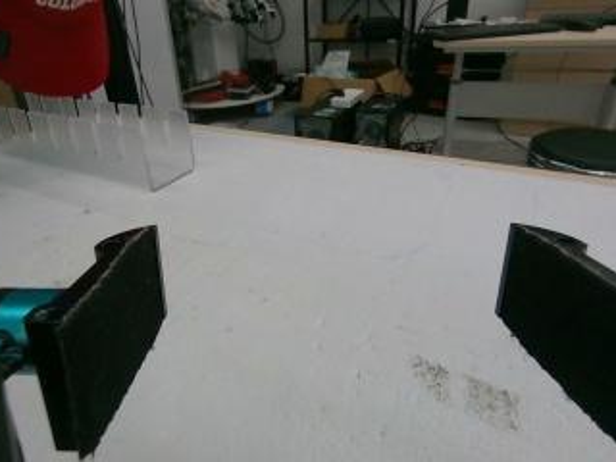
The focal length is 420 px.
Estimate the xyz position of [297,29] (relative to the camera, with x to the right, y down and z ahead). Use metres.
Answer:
(-0.088, -1.618, 3.350)

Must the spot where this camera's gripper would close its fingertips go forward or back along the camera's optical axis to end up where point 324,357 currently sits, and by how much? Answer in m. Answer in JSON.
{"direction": "forward", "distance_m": 0.114}

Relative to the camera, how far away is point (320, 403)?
20.2 centimetres

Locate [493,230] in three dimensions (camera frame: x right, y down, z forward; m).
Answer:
(0.145, -0.001, 0.335)

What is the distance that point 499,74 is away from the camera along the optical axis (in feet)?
7.711

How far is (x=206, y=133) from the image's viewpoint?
1.871 ft

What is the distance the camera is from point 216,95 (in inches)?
118.76

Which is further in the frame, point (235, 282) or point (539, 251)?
point (235, 282)

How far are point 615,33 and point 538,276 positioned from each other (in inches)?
62.53

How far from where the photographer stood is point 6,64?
0.396m

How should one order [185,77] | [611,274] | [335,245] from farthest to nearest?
1. [185,77]
2. [335,245]
3. [611,274]

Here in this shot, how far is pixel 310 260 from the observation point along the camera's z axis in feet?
1.001

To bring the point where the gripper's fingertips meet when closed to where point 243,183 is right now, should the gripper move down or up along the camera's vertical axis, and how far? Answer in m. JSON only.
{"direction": "up", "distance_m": 0.054}

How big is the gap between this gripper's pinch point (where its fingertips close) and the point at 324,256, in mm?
196

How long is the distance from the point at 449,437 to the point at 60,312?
177 millimetres

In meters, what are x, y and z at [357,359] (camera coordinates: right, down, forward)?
(0.026, 0.068, 0.225)

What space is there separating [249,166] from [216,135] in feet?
0.421

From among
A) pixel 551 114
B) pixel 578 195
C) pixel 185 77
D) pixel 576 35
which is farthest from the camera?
pixel 185 77

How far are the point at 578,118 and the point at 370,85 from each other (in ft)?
3.851

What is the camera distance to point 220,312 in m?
0.258

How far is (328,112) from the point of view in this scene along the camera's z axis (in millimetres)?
1730

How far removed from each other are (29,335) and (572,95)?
6.436 feet

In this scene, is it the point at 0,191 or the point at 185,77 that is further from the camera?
the point at 185,77

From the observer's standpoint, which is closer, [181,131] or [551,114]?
[181,131]

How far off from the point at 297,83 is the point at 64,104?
9.549 ft

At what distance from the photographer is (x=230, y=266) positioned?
301 millimetres

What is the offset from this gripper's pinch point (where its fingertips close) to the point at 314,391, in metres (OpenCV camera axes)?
(0.000, 0.073, 0.095)
